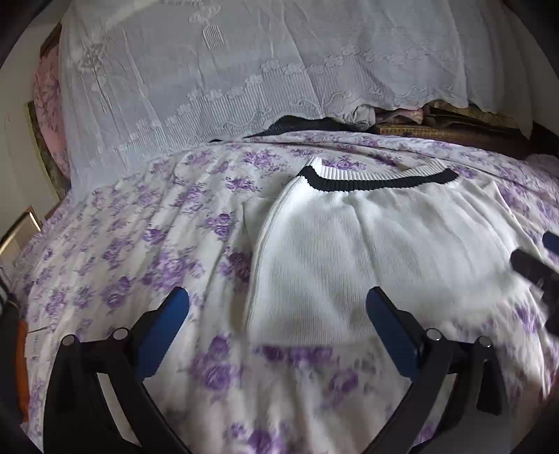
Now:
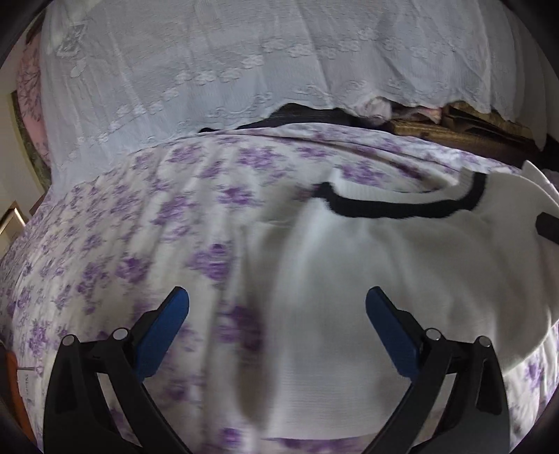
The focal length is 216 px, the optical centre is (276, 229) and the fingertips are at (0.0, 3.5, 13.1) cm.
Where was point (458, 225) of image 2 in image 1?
[426, 192]
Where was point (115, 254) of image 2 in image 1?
[139, 229]
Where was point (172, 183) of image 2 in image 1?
[188, 179]
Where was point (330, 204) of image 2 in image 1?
[310, 181]
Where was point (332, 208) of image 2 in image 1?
[311, 184]
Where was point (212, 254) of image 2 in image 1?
[220, 219]
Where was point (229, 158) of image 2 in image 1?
[235, 159]
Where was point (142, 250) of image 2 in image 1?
[163, 222]
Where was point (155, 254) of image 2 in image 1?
[174, 223]
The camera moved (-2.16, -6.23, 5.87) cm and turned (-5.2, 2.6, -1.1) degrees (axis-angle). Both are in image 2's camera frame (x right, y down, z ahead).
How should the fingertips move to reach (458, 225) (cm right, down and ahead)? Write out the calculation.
In image 1: (426, 192)
Lens distortion: too large to triangulate
Depth by eye ≈ 17.8 cm
Right of the camera ≈ 20.4 cm
Down from the camera ≈ -0.5 cm
Offset = (right, down, depth) − fingertips = (20.4, -0.5, 17.8) − (0.0, 3.5, 13.1) = (20.4, -4.0, 4.7) cm
If I closed now, would that point be between the fingertips? no
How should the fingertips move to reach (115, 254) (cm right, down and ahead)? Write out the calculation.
In image 1: (139, 229)
Lens distortion: too large to triangulate
Depth by eye ≈ 22.1 cm
Right of the camera ≈ -21.0 cm
Down from the camera ≈ 3.2 cm
Offset = (right, down, depth) − fingertips = (-21.0, 3.2, 22.1) − (0.0, 3.5, 13.1) = (-21.0, -0.3, 9.0) cm
If I closed now, would that point be between the fingertips? no
